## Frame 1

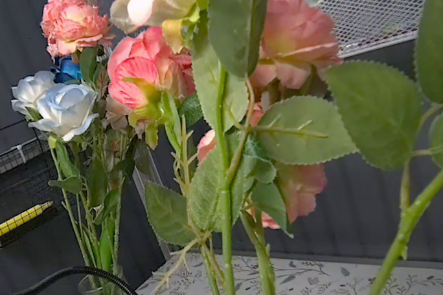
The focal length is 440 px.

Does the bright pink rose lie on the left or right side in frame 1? Left
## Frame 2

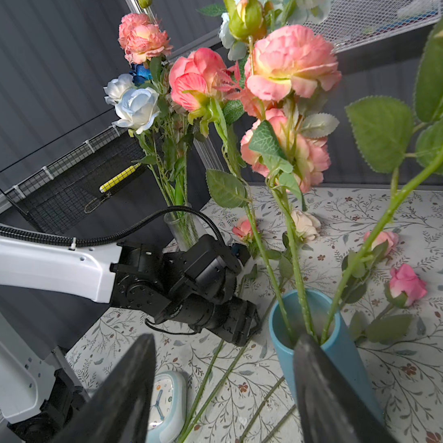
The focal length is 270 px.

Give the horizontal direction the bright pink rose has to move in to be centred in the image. Left
